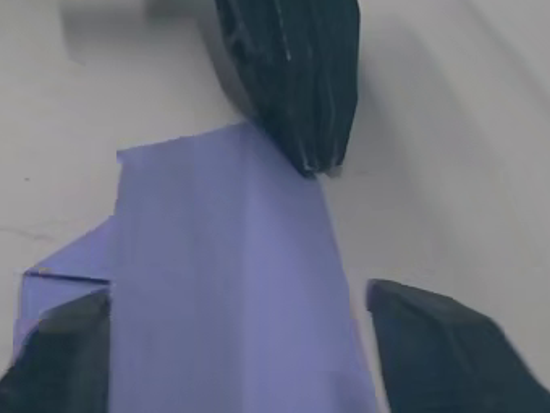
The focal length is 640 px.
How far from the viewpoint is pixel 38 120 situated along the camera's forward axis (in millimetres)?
150

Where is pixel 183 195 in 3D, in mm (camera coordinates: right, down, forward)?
(-21, -3, 143)

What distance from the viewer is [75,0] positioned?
183 millimetres

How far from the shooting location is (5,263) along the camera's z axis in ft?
0.398

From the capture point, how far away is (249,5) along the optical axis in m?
0.155

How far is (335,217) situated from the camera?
0.152 m

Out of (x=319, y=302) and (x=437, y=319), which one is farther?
(x=319, y=302)

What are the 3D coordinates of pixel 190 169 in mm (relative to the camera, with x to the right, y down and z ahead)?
(-20, -9, 150)

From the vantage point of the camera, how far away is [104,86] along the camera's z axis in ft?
0.538

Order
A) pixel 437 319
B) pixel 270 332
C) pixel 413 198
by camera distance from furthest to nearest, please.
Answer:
1. pixel 413 198
2. pixel 270 332
3. pixel 437 319

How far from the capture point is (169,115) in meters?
0.161

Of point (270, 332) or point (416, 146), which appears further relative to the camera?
point (416, 146)

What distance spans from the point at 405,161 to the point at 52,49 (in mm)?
99

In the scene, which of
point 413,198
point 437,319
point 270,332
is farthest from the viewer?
point 413,198

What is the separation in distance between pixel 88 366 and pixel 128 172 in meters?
0.075

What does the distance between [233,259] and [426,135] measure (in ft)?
0.256

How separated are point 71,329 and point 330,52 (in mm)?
101

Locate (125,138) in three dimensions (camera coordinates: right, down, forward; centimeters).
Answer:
(-3.6, -1.6, 15.2)

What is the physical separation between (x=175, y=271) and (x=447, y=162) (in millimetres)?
88

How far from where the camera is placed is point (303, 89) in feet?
0.503

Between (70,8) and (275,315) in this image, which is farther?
(70,8)

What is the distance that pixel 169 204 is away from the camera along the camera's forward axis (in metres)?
0.140

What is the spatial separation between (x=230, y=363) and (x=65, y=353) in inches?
1.65
